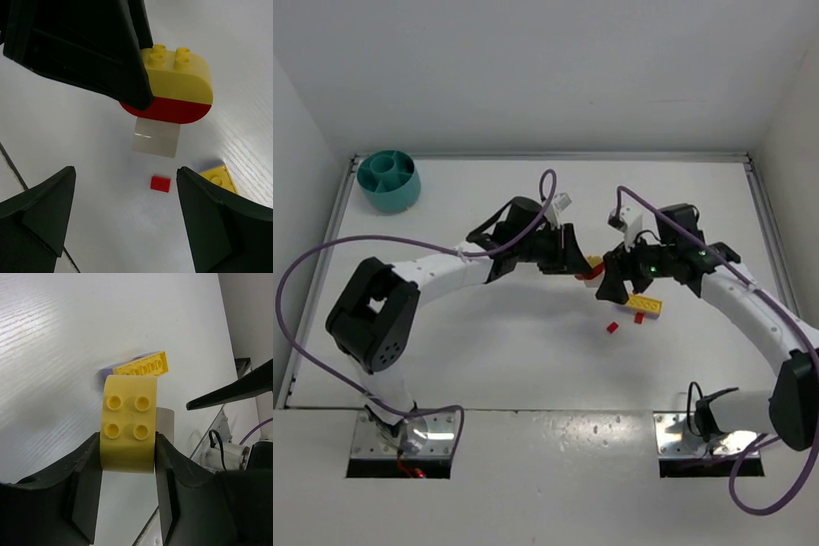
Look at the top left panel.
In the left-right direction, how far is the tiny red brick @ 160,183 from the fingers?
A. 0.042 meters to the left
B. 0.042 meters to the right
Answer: B
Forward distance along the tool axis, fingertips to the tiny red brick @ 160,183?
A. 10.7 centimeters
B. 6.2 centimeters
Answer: B
